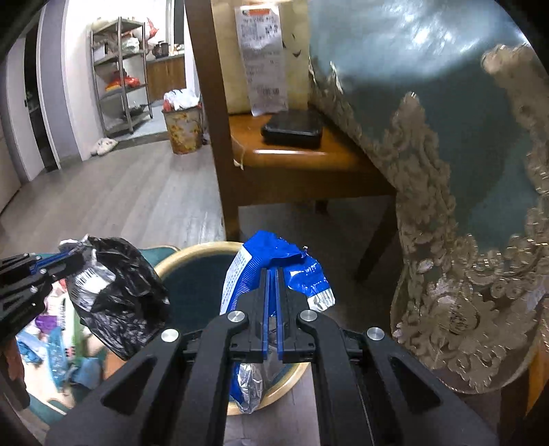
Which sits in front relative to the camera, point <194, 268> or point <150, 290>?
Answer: point <150, 290>
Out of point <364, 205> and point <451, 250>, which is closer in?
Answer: point <451, 250>
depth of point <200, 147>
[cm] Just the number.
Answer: 123.0
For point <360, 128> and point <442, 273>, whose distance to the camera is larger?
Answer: point <360, 128>
